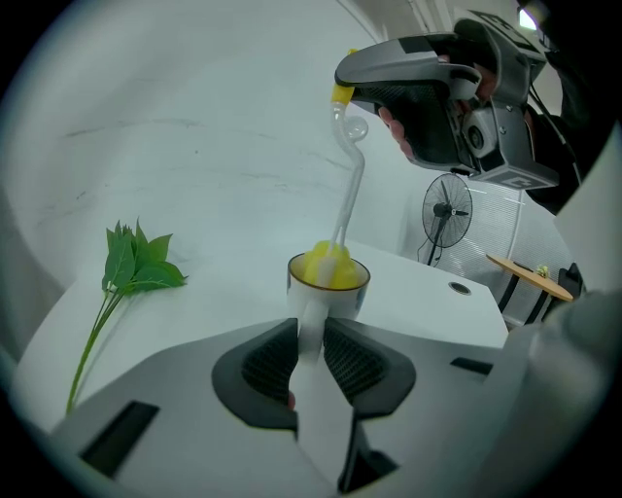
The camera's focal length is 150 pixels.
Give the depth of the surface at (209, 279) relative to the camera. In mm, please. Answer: 260 mm from the camera.
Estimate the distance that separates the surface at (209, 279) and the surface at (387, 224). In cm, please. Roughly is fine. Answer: Roughly 119 cm in a straight line.
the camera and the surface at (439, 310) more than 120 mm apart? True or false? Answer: True.
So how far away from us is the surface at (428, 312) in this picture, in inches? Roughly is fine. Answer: It's roughly 8 in from the lens.
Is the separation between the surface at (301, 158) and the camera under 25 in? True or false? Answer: True.
